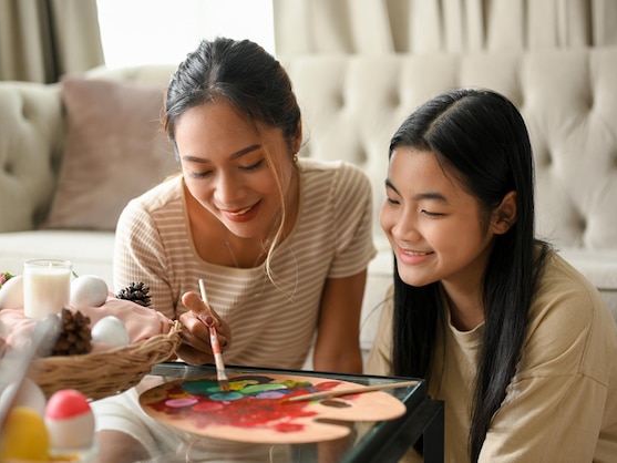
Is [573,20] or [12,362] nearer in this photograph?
[12,362]

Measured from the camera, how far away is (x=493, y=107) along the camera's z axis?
139 cm

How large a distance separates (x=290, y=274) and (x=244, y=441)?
0.78 metres

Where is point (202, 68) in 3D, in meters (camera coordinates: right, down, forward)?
(-0.17, -0.26, 1.45)

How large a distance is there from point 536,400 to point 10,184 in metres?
1.75

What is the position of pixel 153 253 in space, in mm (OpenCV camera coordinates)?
(-269, 37, 1559)

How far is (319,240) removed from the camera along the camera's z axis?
5.53ft

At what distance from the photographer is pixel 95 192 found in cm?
256

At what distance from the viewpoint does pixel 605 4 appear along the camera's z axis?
8.49 ft

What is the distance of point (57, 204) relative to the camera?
2599 mm

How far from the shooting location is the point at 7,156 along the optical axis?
8.35ft

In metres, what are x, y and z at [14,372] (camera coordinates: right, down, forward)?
(-0.28, 0.14, 0.87)

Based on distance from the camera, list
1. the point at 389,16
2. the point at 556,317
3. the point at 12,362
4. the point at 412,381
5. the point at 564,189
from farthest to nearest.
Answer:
1. the point at 389,16
2. the point at 564,189
3. the point at 556,317
4. the point at 412,381
5. the point at 12,362

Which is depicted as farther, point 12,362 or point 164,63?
point 164,63

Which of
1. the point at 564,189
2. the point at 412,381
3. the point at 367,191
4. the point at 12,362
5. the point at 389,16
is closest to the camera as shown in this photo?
the point at 12,362

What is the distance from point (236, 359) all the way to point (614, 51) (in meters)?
1.31

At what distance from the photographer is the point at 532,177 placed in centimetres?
143

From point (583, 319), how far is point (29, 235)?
1616 millimetres

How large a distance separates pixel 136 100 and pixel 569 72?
3.97 feet

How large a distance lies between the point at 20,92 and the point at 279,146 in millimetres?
1417

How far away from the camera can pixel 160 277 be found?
5.19 feet

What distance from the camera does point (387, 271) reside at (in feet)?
6.54
